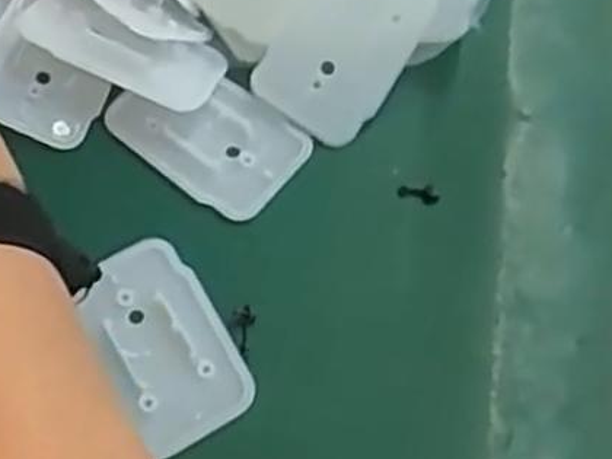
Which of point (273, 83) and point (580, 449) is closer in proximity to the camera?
point (580, 449)

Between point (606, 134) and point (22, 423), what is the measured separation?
0.775 feet

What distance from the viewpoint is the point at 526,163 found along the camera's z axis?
1.146 feet

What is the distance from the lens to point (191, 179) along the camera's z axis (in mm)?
351

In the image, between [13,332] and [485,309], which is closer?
[13,332]

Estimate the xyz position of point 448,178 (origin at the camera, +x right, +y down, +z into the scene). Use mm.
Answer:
(50, -18, 347)

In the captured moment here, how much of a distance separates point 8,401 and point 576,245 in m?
0.197

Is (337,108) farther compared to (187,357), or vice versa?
(337,108)

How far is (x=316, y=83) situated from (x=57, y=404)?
0.168 meters

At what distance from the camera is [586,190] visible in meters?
0.348

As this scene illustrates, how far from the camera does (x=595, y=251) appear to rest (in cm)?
33.5

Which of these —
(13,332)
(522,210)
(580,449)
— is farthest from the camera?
(522,210)

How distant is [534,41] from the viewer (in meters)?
0.375

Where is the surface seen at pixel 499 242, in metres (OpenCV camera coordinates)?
(0.066, 0.004, 0.337)

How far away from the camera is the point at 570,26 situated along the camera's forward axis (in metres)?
0.384

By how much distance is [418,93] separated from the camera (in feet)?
1.183

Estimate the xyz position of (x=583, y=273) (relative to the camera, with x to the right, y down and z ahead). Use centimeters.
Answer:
(9.3, 1.5, 33.1)

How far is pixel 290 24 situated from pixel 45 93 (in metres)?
0.091

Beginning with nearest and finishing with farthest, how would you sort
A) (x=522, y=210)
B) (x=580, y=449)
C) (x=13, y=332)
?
(x=13, y=332) → (x=580, y=449) → (x=522, y=210)

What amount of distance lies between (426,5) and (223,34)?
0.245 feet

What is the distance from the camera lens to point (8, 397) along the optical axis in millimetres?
223

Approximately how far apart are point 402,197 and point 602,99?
8.8cm

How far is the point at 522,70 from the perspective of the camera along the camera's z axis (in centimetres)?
36.5
